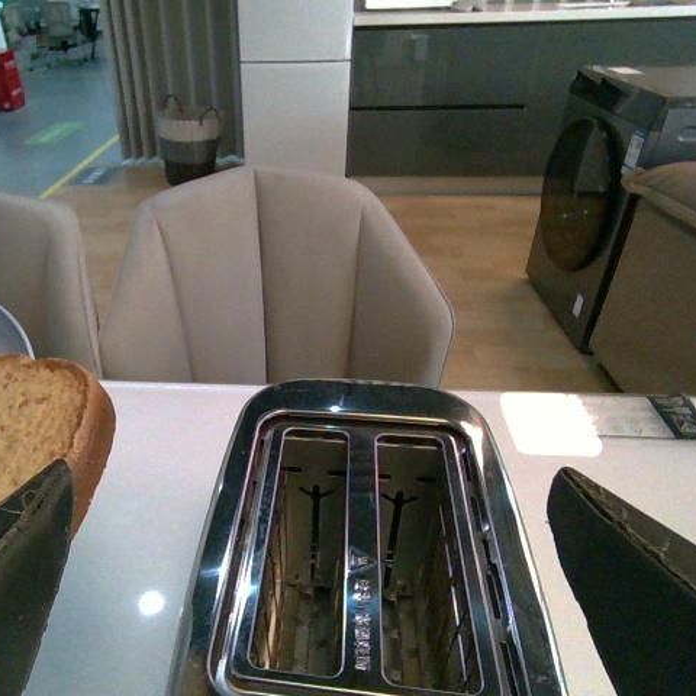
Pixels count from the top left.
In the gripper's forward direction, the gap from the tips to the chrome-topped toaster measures 10.5 cm.
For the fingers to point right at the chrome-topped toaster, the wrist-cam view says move down.
